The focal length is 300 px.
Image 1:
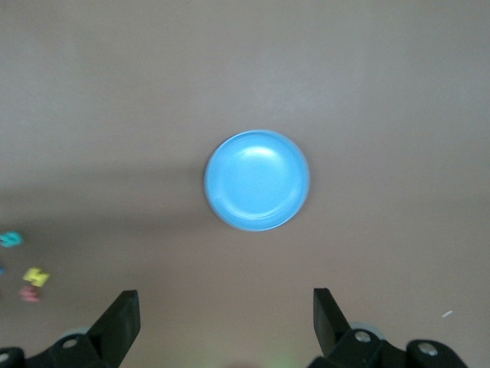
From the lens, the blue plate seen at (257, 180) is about 59.3 centimetres away.
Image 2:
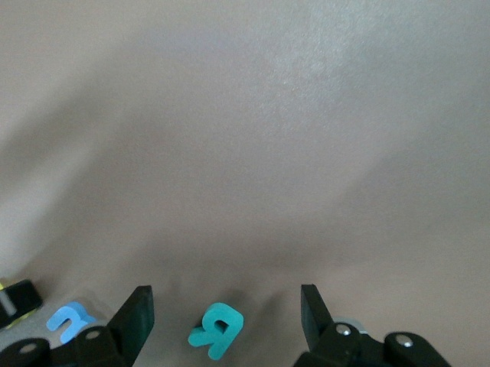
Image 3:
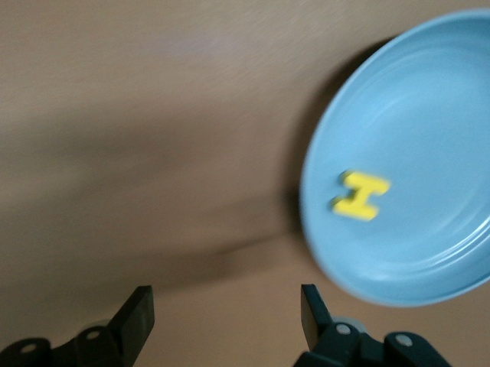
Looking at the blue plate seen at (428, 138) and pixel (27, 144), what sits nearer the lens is pixel (27, 144).
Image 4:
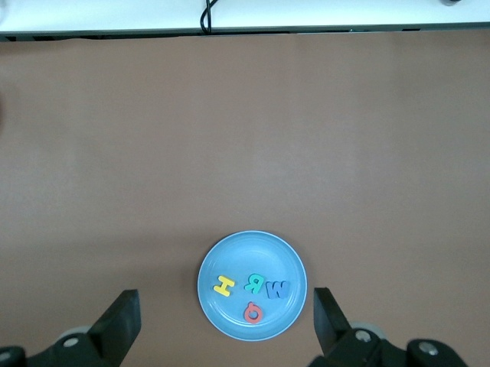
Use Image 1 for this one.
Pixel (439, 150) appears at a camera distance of 59.9 centimetres.
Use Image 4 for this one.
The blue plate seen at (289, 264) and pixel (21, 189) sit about 53.1 centimetres from each other.
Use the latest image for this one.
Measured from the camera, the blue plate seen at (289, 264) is 55.1 centimetres away.
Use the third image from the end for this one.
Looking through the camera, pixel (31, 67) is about 20.4 centimetres away.
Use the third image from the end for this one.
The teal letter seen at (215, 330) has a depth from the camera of 19.5 centimetres.
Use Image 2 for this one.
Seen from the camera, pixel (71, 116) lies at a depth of 20.4 centimetres.
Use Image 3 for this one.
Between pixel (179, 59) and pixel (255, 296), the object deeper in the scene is pixel (255, 296).
